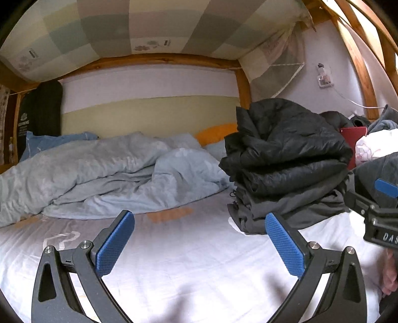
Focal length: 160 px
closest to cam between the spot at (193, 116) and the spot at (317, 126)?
the spot at (317, 126)
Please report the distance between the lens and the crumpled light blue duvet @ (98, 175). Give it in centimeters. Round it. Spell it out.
fifty-two centimetres
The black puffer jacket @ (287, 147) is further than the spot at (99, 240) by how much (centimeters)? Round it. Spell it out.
sixteen centimetres
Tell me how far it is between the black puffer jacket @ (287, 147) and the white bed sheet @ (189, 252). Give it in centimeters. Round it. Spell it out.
twenty-four centimetres
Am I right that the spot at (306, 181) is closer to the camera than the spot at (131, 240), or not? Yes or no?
yes
